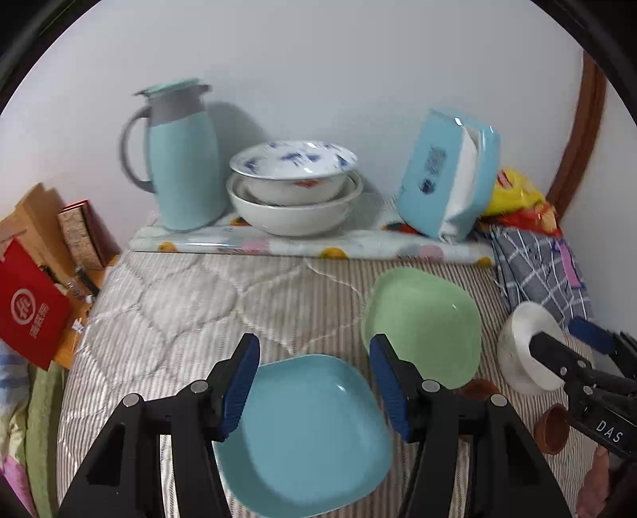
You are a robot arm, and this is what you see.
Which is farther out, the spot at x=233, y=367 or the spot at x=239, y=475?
spot at x=239, y=475

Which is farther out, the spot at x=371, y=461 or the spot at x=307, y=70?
spot at x=307, y=70

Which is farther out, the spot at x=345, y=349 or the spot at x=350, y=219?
spot at x=350, y=219

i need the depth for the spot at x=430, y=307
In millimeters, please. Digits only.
291

